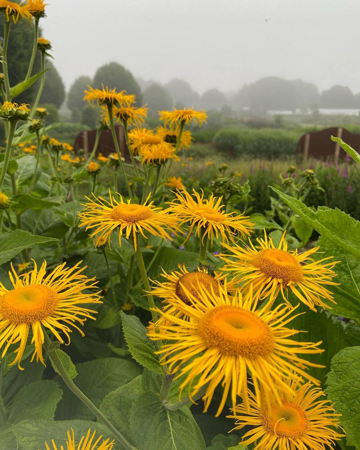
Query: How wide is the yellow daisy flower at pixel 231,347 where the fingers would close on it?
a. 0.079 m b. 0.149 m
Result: a. 0.079 m
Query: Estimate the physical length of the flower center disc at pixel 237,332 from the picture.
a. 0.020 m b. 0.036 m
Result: b. 0.036 m
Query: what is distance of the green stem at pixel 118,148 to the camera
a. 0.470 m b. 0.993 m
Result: a. 0.470 m
